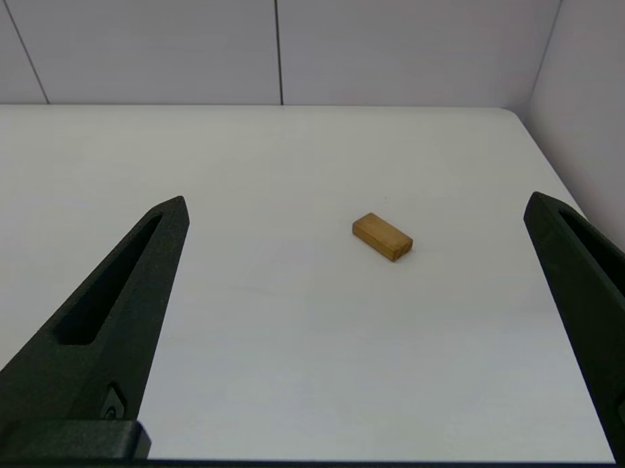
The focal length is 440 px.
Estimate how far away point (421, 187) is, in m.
0.525
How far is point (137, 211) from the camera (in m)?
0.493
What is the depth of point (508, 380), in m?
0.327
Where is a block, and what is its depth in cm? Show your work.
Position in the image: (375, 231)
Endpoints: (358, 219), (405, 252)
Size in the image = sqrt((405 - 358)^2 + (252 - 219)^2) = 57 px
Real size ≈ 6.0 cm
Depth = focal length * real size / size in the image = 440 * 6.0 / 57 = 46.3 cm
